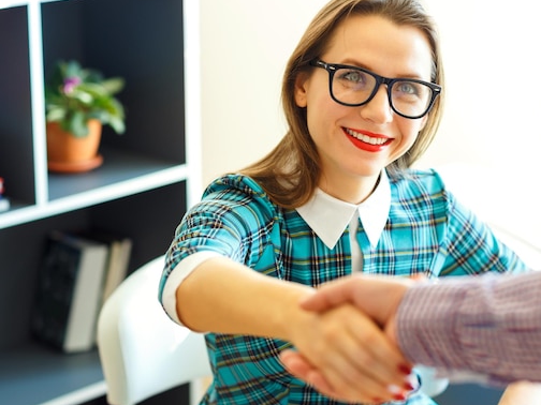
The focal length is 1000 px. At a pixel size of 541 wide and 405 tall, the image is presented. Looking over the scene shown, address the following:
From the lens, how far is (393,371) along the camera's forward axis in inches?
40.7

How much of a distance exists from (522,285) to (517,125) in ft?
4.79

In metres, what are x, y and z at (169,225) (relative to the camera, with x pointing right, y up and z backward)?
(-0.25, -0.06, -2.45)

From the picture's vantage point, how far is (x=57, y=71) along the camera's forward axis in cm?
228

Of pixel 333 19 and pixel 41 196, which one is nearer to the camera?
pixel 333 19

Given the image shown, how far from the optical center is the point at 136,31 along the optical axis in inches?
92.5

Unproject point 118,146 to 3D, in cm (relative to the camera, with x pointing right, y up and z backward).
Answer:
(-38, 14, -249)

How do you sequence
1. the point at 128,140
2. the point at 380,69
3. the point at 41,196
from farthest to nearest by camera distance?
the point at 128,140 → the point at 41,196 → the point at 380,69

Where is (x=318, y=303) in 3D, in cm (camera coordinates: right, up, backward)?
(5, -11, -105)

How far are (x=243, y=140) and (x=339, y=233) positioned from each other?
1352 millimetres

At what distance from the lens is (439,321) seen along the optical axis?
39.5 inches

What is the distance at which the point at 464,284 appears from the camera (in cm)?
103

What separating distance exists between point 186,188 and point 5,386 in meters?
0.61

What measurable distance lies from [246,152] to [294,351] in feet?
6.07

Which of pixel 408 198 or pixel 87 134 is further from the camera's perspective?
pixel 87 134

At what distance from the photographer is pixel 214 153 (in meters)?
2.93

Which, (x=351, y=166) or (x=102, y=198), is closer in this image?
(x=351, y=166)

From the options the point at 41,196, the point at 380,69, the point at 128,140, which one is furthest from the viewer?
the point at 128,140

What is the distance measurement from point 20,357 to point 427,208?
120cm

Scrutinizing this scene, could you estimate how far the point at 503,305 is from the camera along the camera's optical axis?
3.29 feet

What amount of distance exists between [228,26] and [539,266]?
4.14 feet

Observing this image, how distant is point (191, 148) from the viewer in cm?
233

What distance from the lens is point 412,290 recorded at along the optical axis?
3.43 feet
